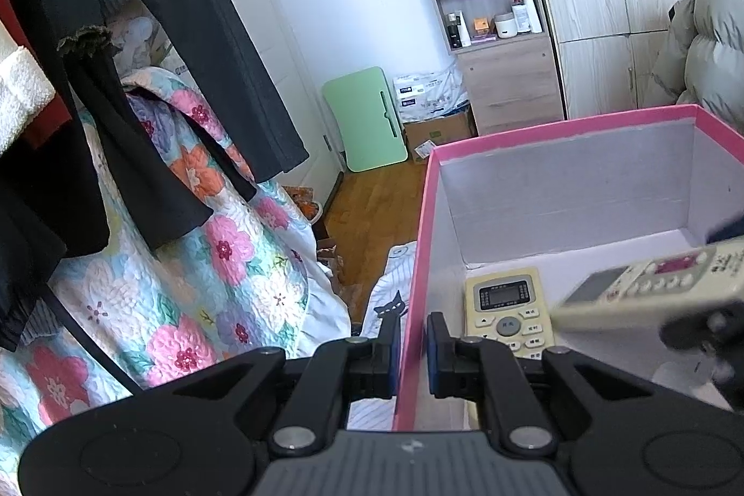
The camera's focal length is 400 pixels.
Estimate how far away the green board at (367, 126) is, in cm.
235.5
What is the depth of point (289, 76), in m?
1.948
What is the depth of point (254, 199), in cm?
97.9
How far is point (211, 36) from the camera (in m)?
0.676
